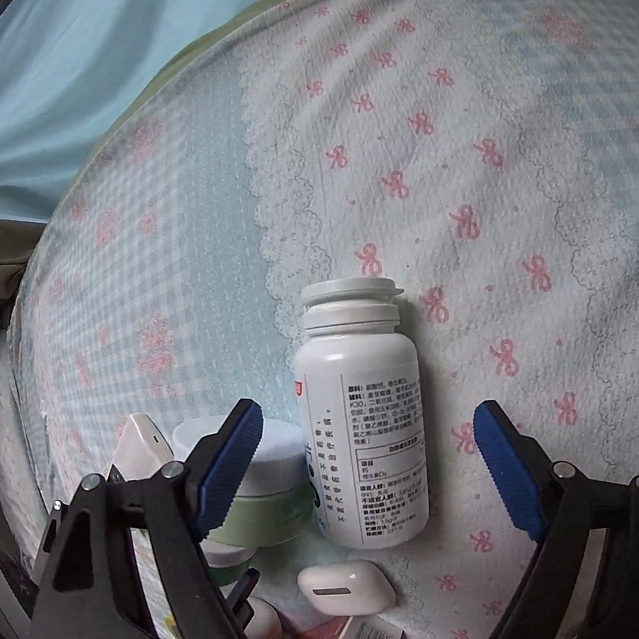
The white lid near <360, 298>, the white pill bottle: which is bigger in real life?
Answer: white pill bottle
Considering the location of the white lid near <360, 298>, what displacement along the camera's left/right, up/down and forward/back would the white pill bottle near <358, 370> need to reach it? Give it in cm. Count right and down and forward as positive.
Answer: (0.1, -2.5, 0.7)
